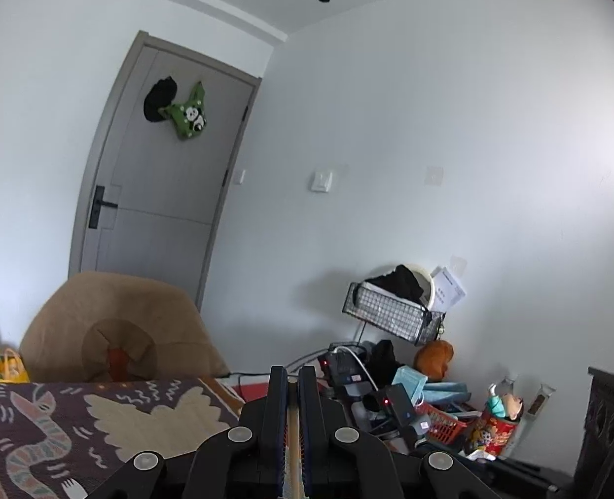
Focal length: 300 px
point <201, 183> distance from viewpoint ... 170.6 cm
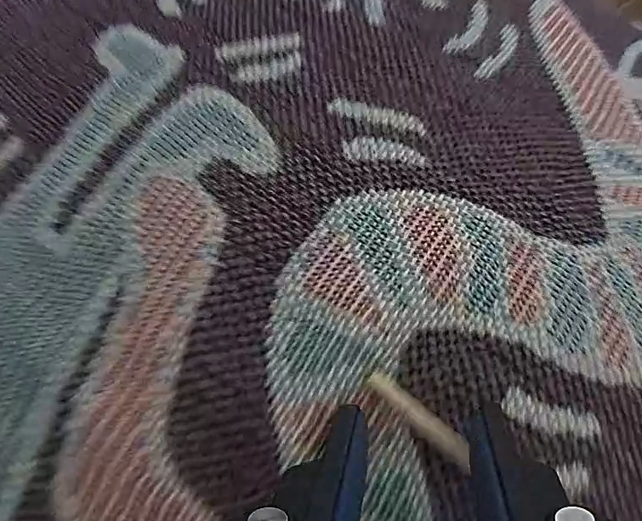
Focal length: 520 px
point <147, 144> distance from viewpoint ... 15.7 cm
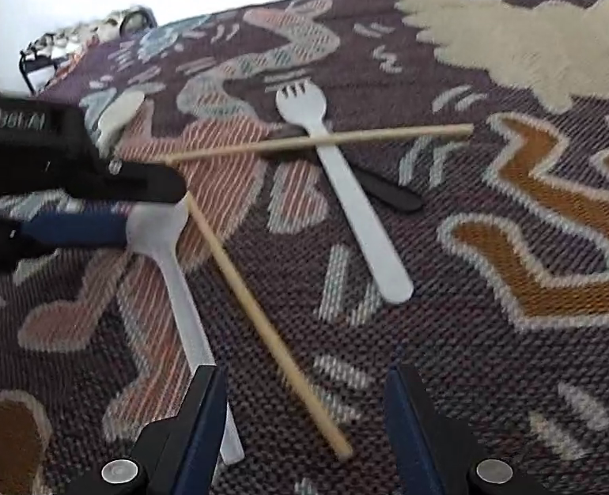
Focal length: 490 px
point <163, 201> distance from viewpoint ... 19.4 cm
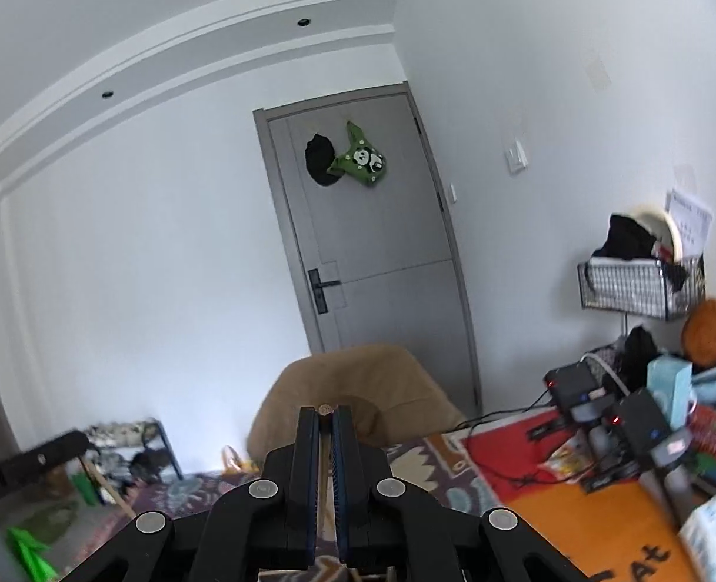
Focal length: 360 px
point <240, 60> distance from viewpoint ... 162.3 cm
